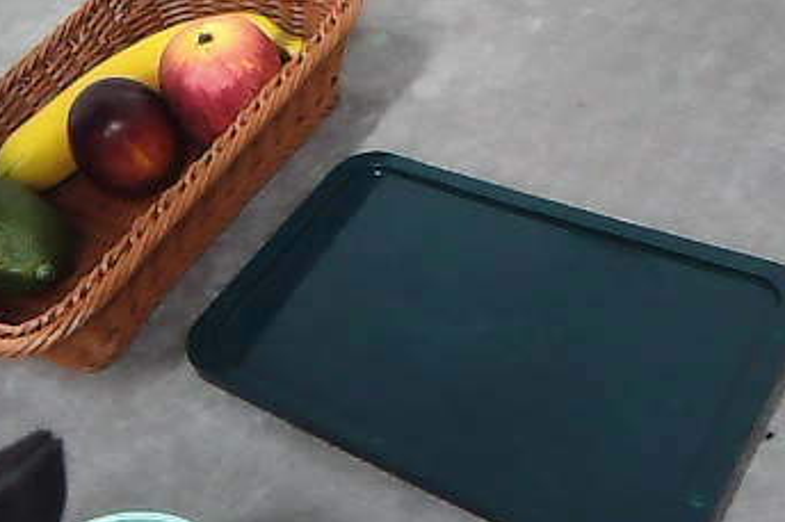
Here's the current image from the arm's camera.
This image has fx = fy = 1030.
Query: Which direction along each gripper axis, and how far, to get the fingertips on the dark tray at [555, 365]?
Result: Right 5.1 cm, then down 15.9 cm, then forward 30.1 cm
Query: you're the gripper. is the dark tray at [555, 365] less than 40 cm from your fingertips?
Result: Yes
